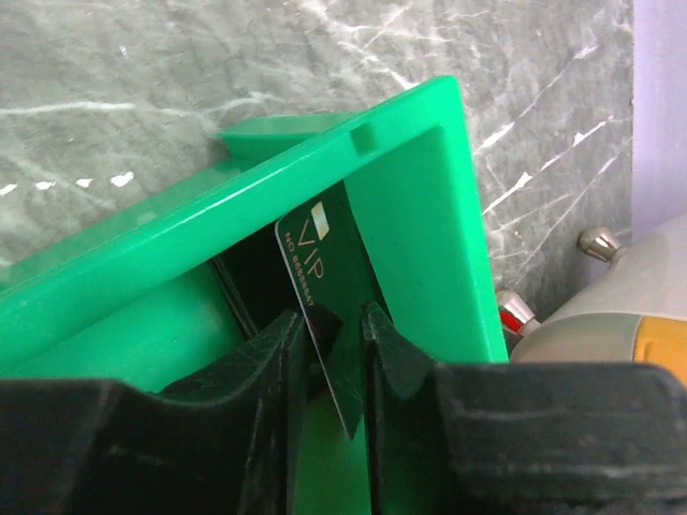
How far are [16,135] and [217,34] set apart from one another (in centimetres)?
7.1

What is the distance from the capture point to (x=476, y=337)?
14.9 cm

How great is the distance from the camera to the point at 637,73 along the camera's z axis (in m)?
0.35

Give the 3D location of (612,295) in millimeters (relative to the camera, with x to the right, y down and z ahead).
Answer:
(140, 22, 224)

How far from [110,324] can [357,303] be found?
0.293 feet

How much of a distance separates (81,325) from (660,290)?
246 mm

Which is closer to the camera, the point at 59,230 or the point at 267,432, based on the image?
the point at 267,432

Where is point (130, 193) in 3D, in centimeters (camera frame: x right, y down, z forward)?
(-7.4, -2.0, 14.1)

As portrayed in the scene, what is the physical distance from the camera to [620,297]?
217mm

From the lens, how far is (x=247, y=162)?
0.14 m

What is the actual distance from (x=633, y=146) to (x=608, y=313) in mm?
248

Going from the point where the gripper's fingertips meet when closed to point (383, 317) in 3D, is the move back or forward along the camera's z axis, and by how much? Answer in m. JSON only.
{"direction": "back", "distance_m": 0.027}

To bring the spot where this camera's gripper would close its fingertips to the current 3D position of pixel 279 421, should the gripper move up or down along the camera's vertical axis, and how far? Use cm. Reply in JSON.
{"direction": "down", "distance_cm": 2.2}

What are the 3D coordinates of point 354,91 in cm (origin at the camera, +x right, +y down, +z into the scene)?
(0.1, -7.2, 18.6)

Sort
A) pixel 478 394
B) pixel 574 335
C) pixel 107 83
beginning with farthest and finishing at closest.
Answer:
pixel 574 335 → pixel 107 83 → pixel 478 394

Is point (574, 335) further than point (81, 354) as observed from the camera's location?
Yes

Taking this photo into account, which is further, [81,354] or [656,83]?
[656,83]

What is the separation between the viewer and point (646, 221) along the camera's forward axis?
427mm

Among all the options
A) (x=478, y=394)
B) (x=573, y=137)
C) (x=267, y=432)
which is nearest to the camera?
(x=478, y=394)

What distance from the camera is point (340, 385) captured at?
0.17 m

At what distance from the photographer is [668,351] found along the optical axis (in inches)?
7.21

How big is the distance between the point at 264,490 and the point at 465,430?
62 millimetres

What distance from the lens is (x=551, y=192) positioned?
0.998ft

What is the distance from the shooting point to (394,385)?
71 mm

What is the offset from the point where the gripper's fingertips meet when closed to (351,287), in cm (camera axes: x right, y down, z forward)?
(0.3, -0.4, 1.5)

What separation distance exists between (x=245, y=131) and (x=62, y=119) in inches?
2.12

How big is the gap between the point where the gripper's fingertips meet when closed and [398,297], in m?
0.03
